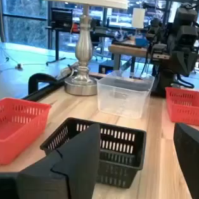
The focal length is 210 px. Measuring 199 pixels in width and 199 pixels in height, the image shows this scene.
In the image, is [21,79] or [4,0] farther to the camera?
[4,0]

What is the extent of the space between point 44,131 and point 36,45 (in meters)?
5.24

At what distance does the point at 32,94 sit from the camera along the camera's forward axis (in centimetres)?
62.0

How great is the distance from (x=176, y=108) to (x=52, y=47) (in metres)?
5.09

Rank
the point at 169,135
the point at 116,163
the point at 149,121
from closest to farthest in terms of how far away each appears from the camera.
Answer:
1. the point at 116,163
2. the point at 169,135
3. the point at 149,121

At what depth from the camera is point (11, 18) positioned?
5.16m

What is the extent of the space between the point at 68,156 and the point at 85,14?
0.64m

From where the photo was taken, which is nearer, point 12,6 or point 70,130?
point 70,130

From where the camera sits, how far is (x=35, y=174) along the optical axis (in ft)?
0.19

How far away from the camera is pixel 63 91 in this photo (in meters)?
0.71

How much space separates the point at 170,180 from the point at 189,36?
1.302 ft

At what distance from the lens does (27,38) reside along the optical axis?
5.28 meters

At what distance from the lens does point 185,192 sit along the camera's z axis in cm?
31.5

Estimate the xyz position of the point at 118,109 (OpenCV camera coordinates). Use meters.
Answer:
(0.054, 0.029, 0.561)

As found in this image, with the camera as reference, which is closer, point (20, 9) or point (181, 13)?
point (181, 13)

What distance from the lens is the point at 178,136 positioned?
0.315 ft

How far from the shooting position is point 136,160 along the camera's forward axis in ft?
1.19

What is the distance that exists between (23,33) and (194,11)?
209.44 inches

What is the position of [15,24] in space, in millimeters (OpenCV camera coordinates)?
(-2048, -1845, 5197)

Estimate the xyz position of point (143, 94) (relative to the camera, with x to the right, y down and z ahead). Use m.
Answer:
(0.115, -0.014, 0.526)

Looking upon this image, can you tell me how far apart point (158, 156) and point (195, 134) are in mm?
340

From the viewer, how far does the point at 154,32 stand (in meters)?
0.68

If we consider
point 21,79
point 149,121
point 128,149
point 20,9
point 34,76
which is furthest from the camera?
point 20,9
